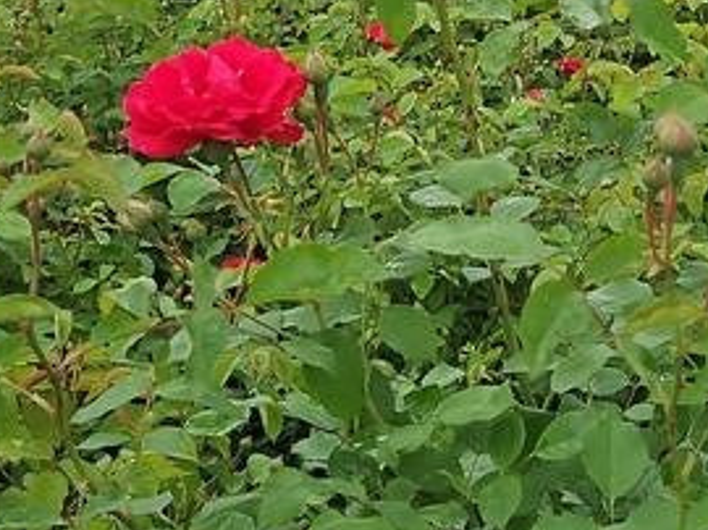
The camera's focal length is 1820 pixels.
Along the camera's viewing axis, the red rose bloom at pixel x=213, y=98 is 90.4 centimeters out.
